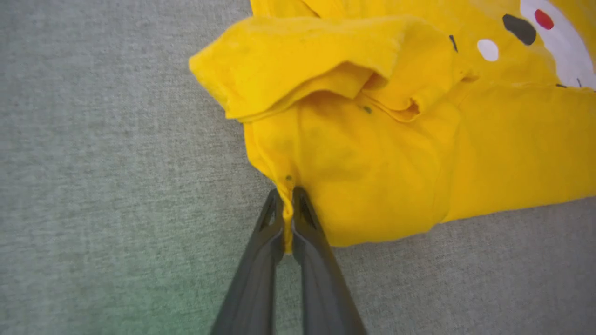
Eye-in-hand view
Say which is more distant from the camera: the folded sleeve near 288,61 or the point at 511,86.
The point at 511,86.
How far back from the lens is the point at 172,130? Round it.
0.10 m.
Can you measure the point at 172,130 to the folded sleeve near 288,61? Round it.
0.06 m.
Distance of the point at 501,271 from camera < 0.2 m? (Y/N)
Y.
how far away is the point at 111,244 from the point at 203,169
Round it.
0.04 m.
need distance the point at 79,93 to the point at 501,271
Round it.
0.23 m.
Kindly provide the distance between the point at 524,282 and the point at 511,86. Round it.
0.12 m.
